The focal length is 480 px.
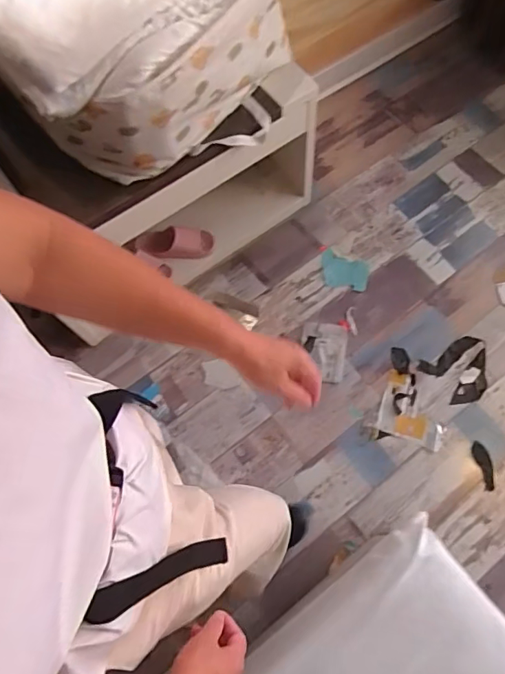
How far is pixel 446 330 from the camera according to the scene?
4.801 ft

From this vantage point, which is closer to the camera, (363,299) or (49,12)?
(49,12)

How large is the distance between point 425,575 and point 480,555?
611 mm

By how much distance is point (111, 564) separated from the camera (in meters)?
0.40

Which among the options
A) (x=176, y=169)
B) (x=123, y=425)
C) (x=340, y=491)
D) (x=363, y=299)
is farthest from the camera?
(x=363, y=299)

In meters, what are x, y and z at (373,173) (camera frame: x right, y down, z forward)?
(0.457, -0.606, 1.732)

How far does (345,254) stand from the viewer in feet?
5.31

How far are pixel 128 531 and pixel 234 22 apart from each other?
41.63 inches

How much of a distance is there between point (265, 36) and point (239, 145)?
247 millimetres

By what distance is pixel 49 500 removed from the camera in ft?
0.97

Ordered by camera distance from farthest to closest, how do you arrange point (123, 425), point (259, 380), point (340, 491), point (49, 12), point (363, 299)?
point (363, 299), point (340, 491), point (49, 12), point (259, 380), point (123, 425)

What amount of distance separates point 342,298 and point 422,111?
884mm

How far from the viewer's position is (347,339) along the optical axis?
1488 millimetres

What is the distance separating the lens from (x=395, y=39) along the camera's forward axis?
179.6 cm

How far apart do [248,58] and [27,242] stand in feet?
2.97

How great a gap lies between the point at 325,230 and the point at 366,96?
0.63m

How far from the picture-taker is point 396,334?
4.831ft

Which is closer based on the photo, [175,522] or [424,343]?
[175,522]

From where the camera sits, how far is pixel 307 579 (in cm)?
125.8

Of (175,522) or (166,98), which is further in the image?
(166,98)

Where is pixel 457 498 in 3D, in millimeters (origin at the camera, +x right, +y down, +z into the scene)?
(580, 453, 1286)

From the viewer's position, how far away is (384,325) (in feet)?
4.89

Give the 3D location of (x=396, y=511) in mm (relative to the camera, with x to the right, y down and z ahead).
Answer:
(404, 480, 1283)
